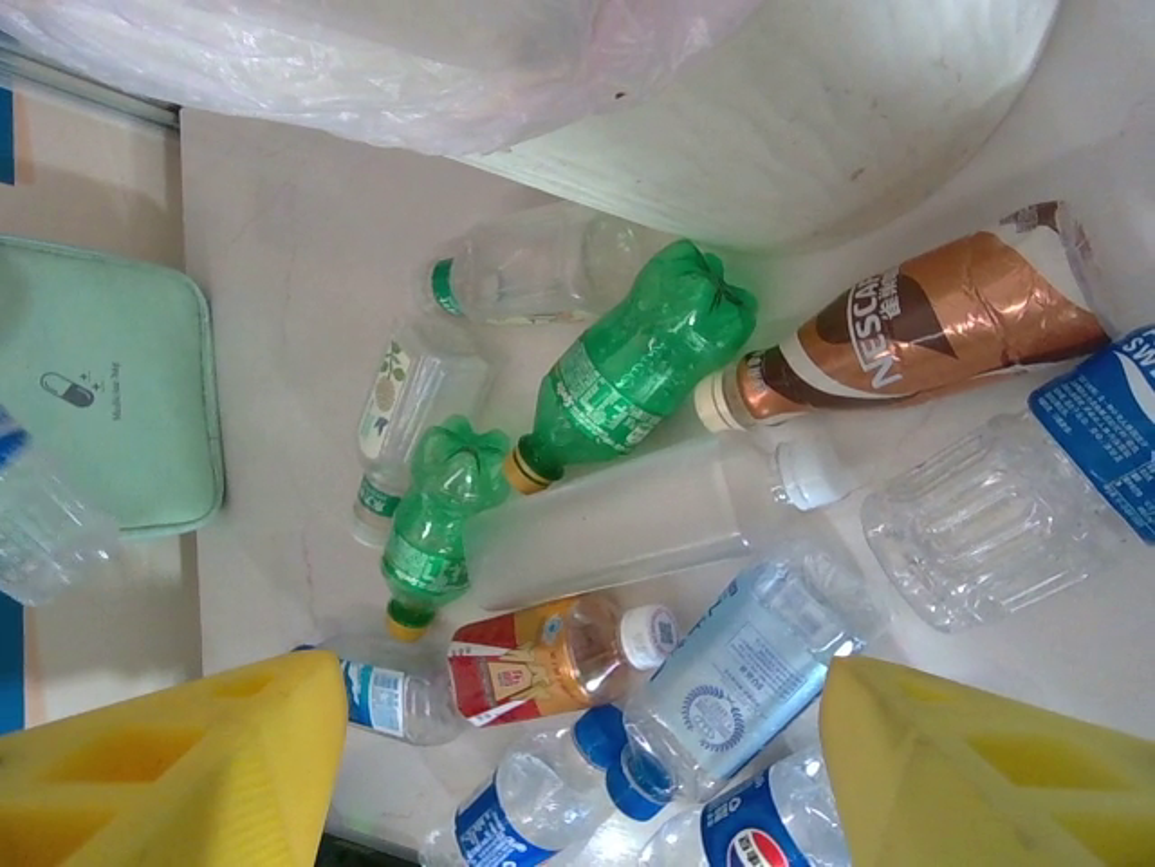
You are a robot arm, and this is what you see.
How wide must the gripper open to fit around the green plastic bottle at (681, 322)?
0.056 m
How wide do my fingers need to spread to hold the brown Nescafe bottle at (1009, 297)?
0.049 m
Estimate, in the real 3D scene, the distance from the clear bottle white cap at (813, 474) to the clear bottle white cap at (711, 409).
0.060 m
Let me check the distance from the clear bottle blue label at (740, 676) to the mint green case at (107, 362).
0.597 m
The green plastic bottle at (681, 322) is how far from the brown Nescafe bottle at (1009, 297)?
0.132 m
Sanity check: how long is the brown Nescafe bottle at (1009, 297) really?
0.147 m
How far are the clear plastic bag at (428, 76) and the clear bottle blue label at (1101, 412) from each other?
0.223 m
